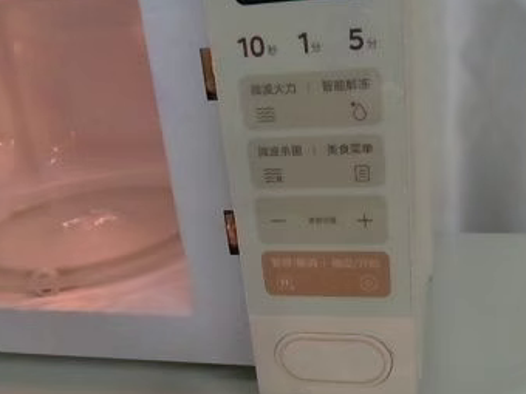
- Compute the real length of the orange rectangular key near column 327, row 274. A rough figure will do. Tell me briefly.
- About 6cm.
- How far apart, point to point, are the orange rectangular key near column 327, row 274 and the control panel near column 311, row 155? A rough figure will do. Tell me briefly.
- Roughly 6cm in a straight line.
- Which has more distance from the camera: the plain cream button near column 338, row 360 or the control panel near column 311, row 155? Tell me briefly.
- Farther: the plain cream button
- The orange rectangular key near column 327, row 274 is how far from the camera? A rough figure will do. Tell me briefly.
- Its depth is about 28cm.
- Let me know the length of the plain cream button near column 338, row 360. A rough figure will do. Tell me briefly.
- Approximately 6cm.
